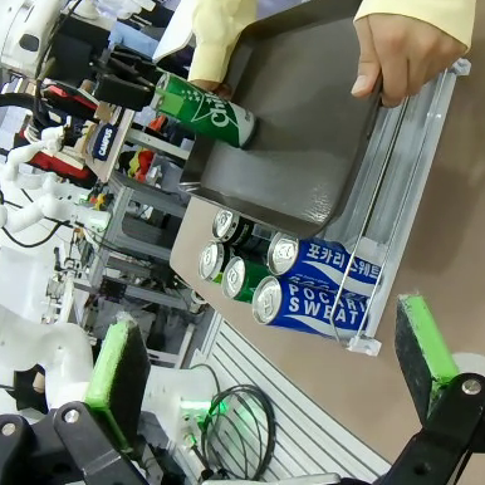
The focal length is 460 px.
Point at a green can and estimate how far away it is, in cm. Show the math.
Position in the image: (244, 274)
Edge pixels: (238, 299), (250, 261)
Span in the image = √((250 - 238)² + (299 - 261)²) = 40 px
Actual span ≈ 4.8 cm
Depth = focal length × actual span / span in the image = 460 × 4.8 / 40 = 55.2 cm
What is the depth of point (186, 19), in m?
1.958
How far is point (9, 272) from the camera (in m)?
2.235
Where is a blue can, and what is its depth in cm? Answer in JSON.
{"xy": [314, 261], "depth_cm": 46.7}
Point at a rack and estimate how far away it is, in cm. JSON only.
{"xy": [375, 221], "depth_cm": 57.8}
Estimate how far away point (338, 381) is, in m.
0.540
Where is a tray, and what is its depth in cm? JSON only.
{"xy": [292, 73], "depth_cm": 60.4}
